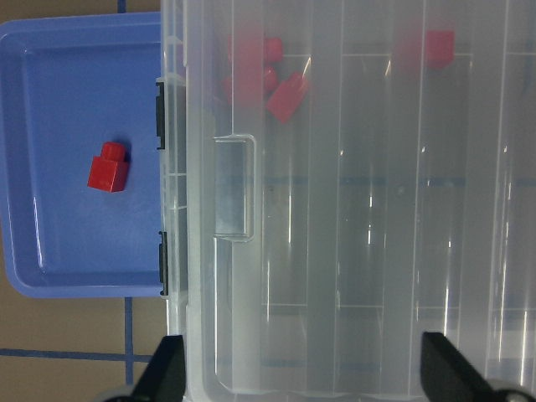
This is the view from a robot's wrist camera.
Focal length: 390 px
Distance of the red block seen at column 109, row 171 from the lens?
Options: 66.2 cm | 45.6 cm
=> 45.6 cm
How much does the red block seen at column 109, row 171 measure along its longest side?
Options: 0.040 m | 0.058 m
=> 0.058 m
